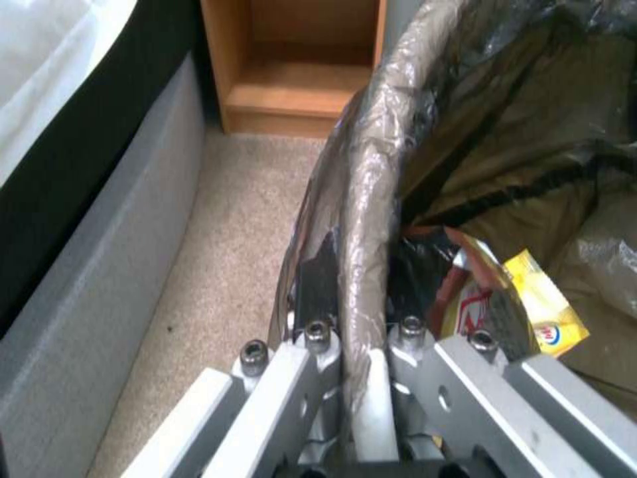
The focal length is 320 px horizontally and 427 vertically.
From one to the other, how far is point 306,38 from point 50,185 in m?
0.818

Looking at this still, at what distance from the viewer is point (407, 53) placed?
12.6 cm

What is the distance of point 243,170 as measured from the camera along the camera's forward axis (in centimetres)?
81.4

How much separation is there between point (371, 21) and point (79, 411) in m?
1.000

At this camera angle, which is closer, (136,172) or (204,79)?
(136,172)

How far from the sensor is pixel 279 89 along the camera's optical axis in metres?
0.883

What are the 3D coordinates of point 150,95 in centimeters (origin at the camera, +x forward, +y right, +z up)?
(58.9, -30.6, 20.0)

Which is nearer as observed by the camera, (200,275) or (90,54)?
(90,54)

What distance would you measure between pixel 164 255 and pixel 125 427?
0.232 m

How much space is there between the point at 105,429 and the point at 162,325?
14.7 centimetres

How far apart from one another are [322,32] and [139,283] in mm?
783

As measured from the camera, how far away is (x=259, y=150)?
2.806 ft

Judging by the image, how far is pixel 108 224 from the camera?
47.5cm

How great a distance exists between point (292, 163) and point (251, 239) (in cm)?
20.7

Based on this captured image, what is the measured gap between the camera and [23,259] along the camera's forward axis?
37.4 centimetres

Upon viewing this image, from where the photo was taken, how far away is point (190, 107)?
2.455ft

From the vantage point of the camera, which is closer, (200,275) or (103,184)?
(103,184)

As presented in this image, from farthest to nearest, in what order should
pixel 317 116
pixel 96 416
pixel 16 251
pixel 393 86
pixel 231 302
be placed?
1. pixel 317 116
2. pixel 231 302
3. pixel 96 416
4. pixel 16 251
5. pixel 393 86

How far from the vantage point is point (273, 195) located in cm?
76.4

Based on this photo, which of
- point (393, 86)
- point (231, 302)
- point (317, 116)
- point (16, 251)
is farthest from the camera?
point (317, 116)

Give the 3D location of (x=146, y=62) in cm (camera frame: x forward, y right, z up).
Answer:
(56.1, -29.8, 23.4)

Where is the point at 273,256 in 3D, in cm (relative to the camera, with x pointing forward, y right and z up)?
(67.2, -9.1, -2.3)

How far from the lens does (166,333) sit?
0.585 meters
